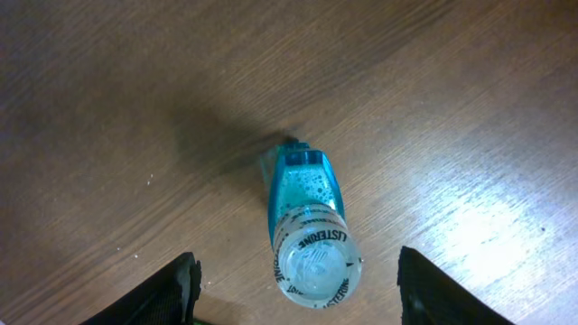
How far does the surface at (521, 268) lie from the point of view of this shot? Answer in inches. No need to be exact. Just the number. 11
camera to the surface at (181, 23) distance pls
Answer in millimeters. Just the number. 259
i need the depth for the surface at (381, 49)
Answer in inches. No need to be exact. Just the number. 10
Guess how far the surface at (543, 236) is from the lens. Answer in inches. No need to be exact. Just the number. 11
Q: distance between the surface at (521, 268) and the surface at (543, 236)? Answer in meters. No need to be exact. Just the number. 0.04
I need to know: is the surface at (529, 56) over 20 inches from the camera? No.
